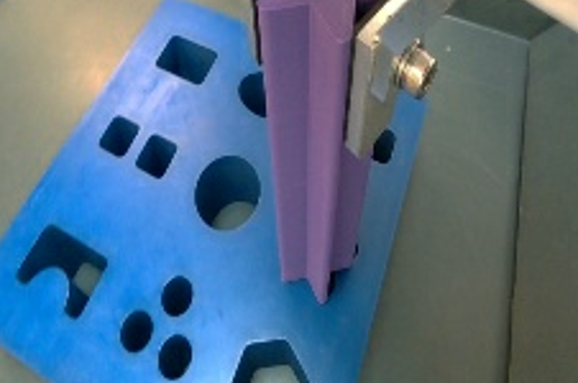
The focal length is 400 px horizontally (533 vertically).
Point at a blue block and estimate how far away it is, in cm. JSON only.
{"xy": [113, 282], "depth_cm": 24.0}
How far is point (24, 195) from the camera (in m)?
0.325
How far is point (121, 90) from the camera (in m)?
0.301
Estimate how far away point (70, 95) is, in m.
0.368
